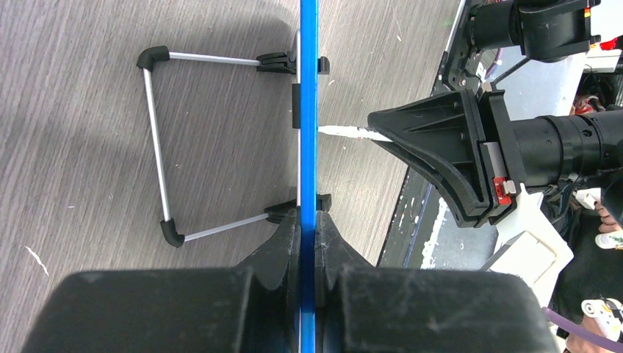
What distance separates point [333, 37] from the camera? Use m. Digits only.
0.338

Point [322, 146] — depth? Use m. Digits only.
0.356

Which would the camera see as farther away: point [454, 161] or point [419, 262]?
point [419, 262]

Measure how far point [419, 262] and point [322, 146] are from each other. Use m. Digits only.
0.287

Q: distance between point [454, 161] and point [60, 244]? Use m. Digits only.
0.299

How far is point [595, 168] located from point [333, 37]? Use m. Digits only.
0.256

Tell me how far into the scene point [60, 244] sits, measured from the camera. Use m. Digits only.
0.227

